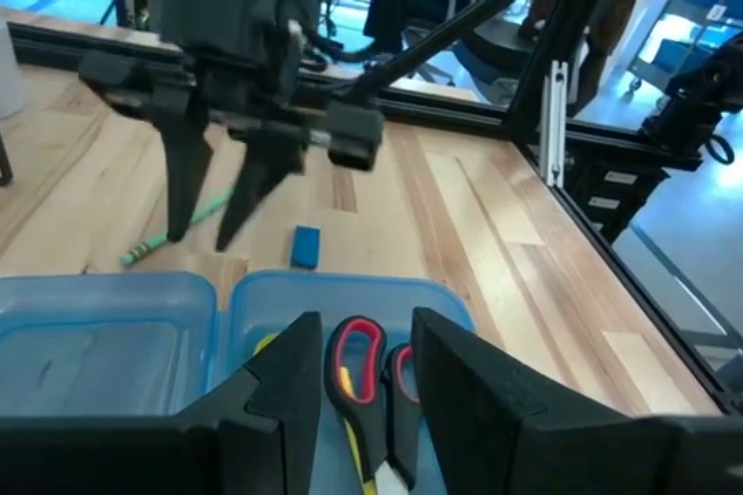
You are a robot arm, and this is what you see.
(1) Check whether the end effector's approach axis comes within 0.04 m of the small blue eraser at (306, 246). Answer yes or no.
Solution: No.
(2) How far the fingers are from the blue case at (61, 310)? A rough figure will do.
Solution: Roughly 0.21 m.
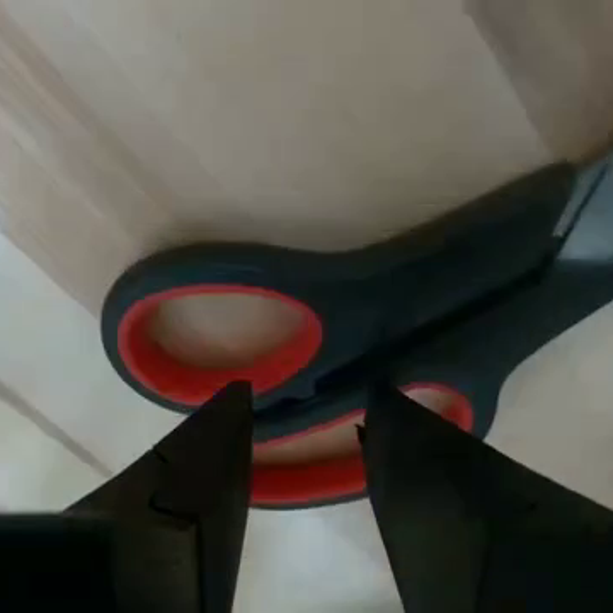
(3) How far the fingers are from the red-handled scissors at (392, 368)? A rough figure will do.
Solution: Roughly 0.02 m.
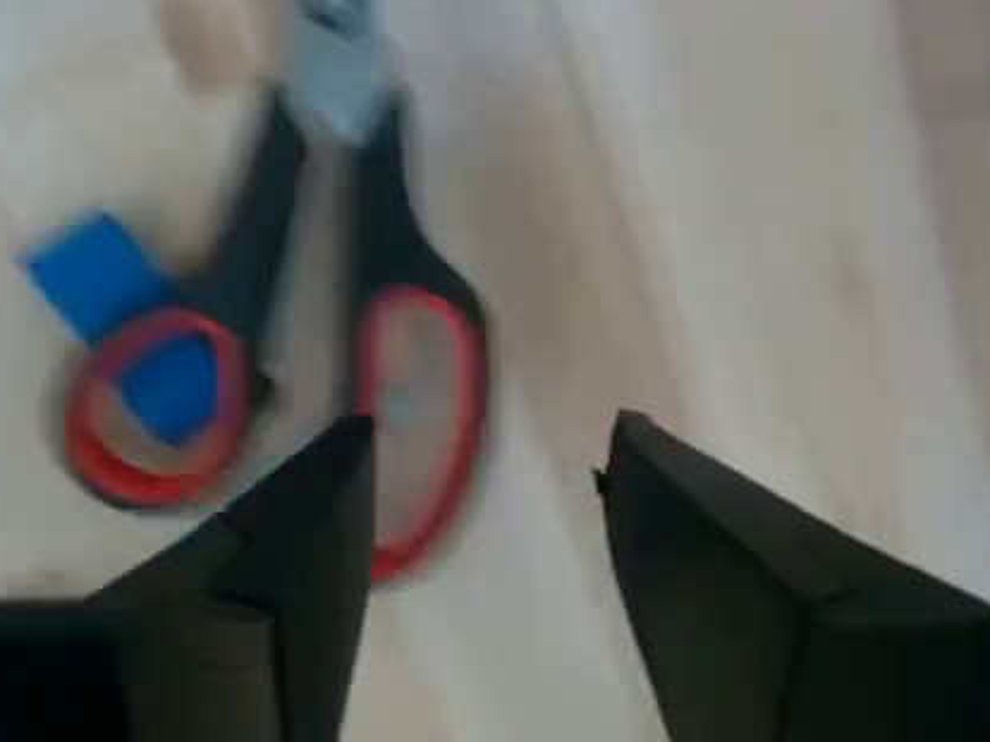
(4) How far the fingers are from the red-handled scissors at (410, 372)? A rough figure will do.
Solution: Roughly 0.06 m.
